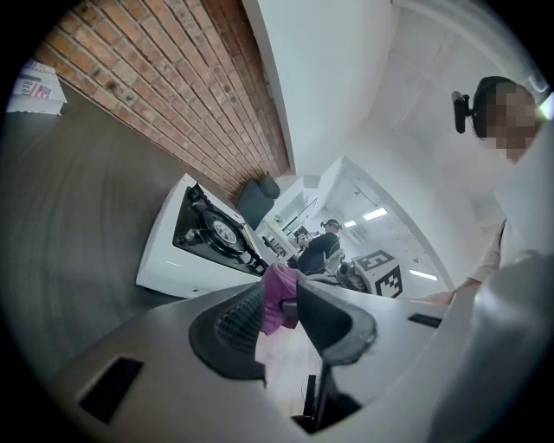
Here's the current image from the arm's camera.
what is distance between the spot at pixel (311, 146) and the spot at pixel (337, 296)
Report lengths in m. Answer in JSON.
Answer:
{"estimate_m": 1.436}
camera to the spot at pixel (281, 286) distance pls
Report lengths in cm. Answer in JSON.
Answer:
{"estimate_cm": 16.8}
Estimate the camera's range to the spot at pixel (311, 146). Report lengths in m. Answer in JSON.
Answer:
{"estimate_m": 1.240}
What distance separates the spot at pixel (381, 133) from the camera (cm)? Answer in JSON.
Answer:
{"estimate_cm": 149.8}
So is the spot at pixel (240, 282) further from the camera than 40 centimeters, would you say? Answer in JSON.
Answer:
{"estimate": false}
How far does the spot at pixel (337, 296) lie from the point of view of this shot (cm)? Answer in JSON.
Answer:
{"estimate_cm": 7.6}
